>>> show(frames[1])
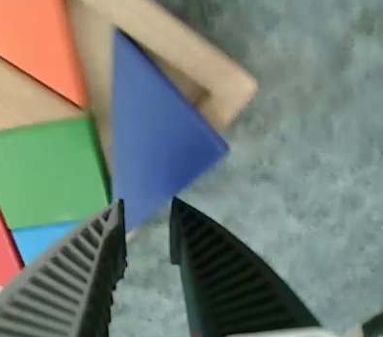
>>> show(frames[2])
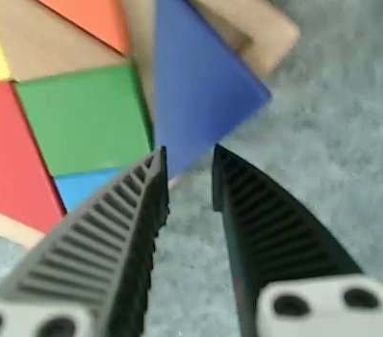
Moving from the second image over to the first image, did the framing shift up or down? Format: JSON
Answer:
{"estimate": "up"}
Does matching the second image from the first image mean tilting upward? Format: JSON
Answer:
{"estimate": "no"}
